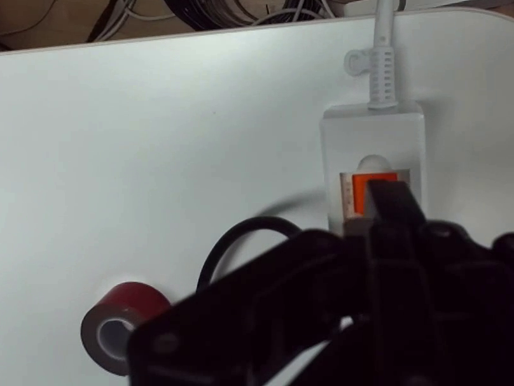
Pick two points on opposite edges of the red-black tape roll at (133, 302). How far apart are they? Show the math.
Actual size ≈ 5.4 cm
Edges: (95, 362), (143, 284)
Size in the image = √((143 - 95)² + (362 - 284)²) = 92 px
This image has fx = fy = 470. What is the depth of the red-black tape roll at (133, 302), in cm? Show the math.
Distance = focal length · actual size / size in the image = 470 · 5.4 / 92 = 27.6 cm
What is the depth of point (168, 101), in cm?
26.5
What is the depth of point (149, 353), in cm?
8.2
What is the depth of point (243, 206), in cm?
27.7
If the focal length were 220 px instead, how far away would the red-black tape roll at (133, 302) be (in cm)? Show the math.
Distance = focal length · actual size / size in the image = 220 · 5.4 / 92 = 12.9 cm
